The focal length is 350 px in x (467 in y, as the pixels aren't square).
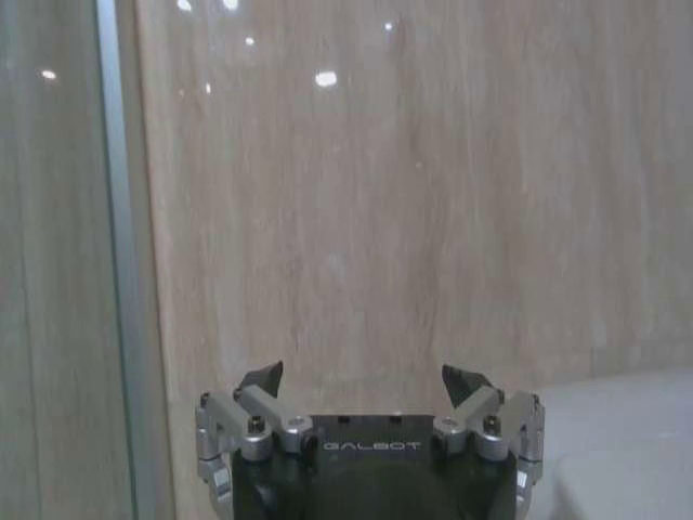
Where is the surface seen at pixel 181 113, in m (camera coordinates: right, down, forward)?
(-0.260, -0.182, 0.538)

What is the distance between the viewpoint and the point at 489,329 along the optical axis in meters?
0.497

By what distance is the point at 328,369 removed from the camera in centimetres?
49.9

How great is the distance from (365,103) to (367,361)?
28.3 cm

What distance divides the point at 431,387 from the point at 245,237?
0.316m

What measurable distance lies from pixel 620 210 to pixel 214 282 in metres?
0.592

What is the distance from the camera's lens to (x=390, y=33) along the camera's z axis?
0.522 metres

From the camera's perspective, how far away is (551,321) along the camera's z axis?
495 mm

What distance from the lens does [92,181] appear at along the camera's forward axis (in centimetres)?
57.0

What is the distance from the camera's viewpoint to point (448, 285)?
0.501 m

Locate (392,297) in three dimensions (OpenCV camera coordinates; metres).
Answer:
(0.062, 0.030, 0.503)

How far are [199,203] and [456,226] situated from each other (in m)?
0.382

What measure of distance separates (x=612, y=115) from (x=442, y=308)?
32.4 centimetres

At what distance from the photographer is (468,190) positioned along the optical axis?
0.503m

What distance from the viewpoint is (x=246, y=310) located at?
507mm

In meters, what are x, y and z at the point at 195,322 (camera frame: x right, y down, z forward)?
(-0.223, 0.058, 0.507)

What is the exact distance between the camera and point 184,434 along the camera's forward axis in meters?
0.500

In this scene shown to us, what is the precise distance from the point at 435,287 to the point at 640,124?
345mm
